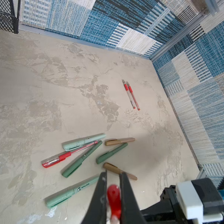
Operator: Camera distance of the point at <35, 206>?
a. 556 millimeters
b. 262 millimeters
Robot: b. 262 millimeters
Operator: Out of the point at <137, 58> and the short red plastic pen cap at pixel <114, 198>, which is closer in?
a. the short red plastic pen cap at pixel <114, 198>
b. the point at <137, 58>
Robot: a. the short red plastic pen cap at pixel <114, 198>
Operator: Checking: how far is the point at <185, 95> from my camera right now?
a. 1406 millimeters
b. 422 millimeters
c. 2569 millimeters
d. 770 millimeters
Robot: d. 770 millimeters
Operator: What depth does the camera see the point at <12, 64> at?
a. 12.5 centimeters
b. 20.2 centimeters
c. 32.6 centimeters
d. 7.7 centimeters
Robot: c. 32.6 centimeters
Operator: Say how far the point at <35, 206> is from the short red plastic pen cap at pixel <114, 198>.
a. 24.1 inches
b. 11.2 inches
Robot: b. 11.2 inches
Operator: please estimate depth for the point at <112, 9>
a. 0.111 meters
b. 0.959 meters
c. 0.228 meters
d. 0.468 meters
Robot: d. 0.468 meters
